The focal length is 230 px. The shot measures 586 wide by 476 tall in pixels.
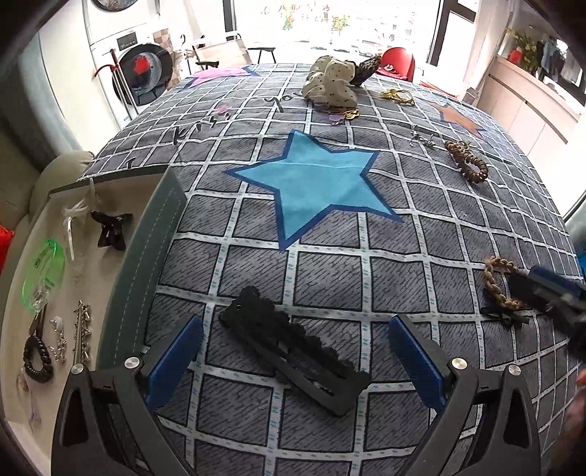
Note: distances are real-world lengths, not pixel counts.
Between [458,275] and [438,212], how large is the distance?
5.5 centimetres

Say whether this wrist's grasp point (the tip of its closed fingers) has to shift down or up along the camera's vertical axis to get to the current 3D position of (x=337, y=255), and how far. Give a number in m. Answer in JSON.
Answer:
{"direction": "up", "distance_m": 0.032}

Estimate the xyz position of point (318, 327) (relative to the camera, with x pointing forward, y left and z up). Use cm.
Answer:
(11.3, -1.2, -4.0)

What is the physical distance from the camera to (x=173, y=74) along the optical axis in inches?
44.65

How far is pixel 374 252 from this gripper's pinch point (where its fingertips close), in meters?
0.060

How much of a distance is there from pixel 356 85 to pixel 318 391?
411mm

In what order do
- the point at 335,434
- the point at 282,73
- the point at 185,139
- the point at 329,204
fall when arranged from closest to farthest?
the point at 335,434 < the point at 329,204 < the point at 185,139 < the point at 282,73

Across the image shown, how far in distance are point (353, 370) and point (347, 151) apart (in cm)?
17.6

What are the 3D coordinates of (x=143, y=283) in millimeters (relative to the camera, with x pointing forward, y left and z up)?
(108, 87, -19)

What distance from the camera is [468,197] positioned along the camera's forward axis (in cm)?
16.4

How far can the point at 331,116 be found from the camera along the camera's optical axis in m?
0.223

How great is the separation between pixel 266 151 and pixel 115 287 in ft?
0.528

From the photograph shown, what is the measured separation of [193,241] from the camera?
138 millimetres

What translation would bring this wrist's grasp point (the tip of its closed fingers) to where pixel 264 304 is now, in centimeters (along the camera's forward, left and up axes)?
(-1.6, 1.6, 0.7)

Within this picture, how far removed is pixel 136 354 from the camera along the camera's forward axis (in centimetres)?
9.5

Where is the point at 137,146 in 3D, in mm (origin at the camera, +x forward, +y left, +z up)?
(210, 197, 130)

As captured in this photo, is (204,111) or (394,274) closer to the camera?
(394,274)

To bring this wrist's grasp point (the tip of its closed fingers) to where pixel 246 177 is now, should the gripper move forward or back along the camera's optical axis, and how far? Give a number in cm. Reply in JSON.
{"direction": "forward", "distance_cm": 3.8}

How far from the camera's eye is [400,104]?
26.7 cm

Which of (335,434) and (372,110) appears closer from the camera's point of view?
(335,434)

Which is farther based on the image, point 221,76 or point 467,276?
point 221,76

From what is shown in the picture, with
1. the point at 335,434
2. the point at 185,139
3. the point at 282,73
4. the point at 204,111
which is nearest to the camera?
the point at 335,434

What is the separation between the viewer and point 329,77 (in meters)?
0.213

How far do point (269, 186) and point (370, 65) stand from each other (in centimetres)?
27.6

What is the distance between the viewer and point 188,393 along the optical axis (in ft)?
0.304

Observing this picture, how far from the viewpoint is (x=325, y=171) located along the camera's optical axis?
6.78 inches

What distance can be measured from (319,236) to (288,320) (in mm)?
56
